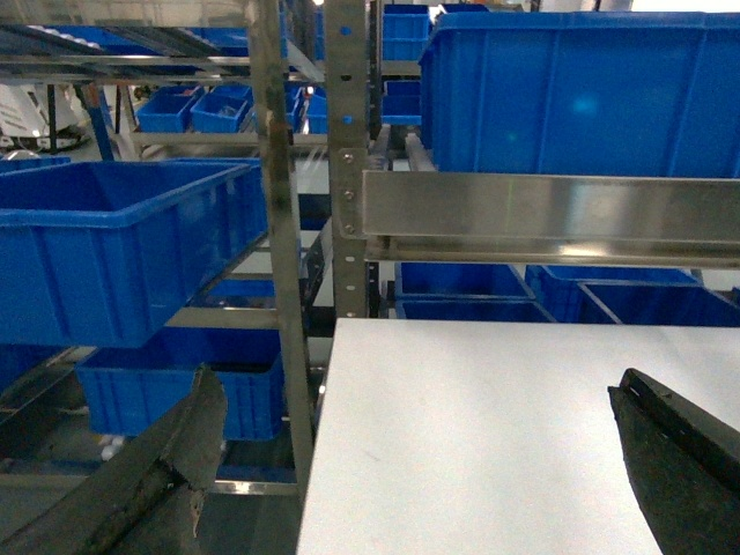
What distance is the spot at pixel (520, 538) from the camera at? 34.2 cm
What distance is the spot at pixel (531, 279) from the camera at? 150.3 cm
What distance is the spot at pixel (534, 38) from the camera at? 44.4 cm
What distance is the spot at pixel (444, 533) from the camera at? 34.5 cm
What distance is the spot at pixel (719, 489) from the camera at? 7.1 cm
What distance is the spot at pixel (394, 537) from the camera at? 34.2 cm
